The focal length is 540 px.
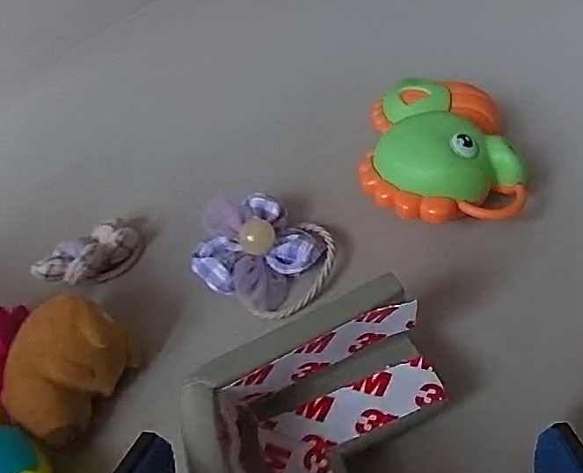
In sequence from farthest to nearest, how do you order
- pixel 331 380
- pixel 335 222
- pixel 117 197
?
pixel 117 197 > pixel 335 222 > pixel 331 380

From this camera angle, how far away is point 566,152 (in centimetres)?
17.8

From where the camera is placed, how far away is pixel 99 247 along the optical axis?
0.596ft

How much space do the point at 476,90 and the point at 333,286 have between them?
0.282 feet

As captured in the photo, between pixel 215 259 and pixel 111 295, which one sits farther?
pixel 111 295

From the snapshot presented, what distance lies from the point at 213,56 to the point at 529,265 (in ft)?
0.719

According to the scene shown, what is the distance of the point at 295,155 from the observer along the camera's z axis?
0.212 metres

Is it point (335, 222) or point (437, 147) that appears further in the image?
point (335, 222)

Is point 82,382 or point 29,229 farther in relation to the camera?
point 29,229

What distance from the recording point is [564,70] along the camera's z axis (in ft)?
0.703

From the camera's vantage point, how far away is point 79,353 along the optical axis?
0.139 m

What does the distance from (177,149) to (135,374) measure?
0.113 metres

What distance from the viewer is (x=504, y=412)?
12.2cm

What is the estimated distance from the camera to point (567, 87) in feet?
0.671

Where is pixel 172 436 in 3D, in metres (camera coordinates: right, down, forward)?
(-0.034, 0.055, 0.141)

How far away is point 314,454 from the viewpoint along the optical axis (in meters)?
0.115

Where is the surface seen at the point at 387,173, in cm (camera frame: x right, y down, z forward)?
(2.8, -1.9, 16.0)

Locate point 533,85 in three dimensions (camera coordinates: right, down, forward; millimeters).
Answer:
(101, -67, 210)

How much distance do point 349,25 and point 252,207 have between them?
0.530 ft

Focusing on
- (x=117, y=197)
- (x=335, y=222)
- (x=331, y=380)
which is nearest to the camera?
(x=331, y=380)

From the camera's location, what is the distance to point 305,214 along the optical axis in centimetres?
18.7

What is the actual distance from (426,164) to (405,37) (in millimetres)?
136

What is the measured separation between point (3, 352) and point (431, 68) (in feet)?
0.684
